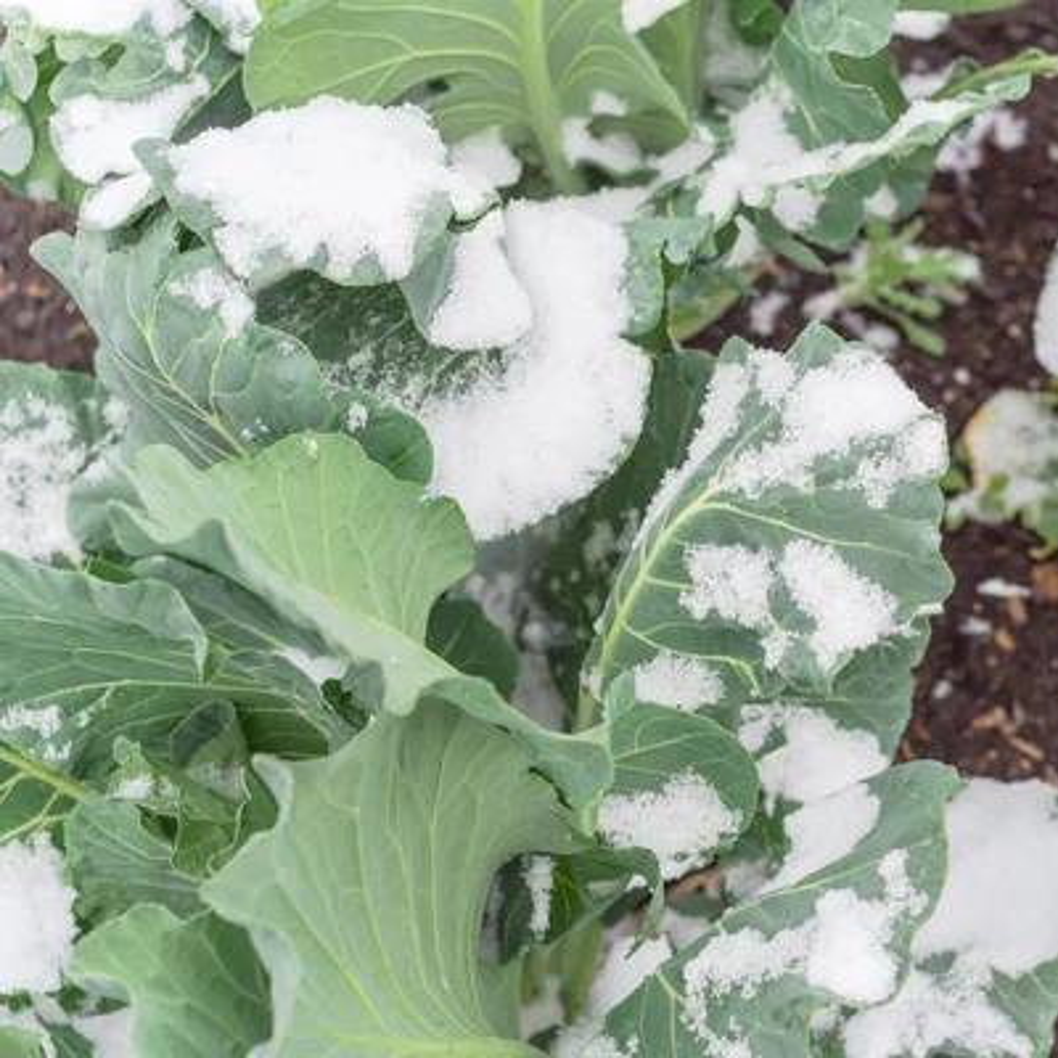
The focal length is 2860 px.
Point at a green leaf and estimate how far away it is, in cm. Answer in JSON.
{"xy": [339, 572], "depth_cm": 130.6}
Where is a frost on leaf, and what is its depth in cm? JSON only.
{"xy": [321, 189], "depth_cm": 141.7}
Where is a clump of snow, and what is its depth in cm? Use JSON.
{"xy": [548, 379], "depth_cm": 148.5}
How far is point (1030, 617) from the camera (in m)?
1.88
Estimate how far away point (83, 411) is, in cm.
162.2
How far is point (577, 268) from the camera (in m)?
1.50
